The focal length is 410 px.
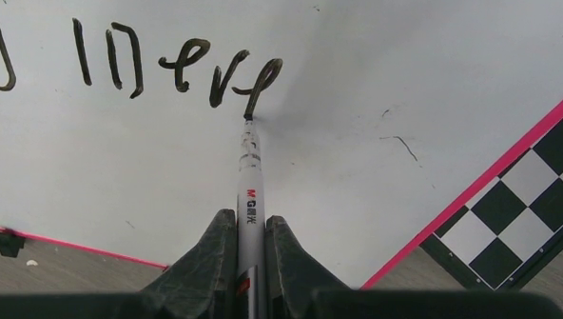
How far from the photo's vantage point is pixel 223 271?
9.2 centimetres

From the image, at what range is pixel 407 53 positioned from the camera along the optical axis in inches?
6.01

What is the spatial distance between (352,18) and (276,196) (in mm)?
120

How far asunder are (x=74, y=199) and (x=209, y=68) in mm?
169

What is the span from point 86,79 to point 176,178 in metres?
0.08

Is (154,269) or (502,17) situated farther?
(154,269)

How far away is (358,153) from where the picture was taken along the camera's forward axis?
20.5 centimetres

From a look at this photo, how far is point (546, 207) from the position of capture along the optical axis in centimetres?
36.4

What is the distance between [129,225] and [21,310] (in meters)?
0.28

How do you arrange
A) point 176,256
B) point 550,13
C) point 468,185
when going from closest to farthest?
point 550,13
point 468,185
point 176,256

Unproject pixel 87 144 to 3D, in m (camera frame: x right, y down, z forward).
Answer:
(-0.108, -0.008, 0.222)

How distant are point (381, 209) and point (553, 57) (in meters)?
0.12

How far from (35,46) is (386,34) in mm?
142

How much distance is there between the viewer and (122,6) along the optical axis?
149mm

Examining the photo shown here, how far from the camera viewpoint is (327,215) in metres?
0.25

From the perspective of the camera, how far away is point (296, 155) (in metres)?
0.21

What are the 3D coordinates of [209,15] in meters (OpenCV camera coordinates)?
(-0.026, -0.052, 0.149)

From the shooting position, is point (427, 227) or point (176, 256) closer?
point (427, 227)

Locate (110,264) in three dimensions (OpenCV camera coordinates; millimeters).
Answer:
(-158, 97, 368)

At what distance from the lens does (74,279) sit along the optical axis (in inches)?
14.49

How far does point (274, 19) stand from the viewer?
14.7cm

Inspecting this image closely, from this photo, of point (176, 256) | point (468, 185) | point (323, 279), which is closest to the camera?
point (323, 279)
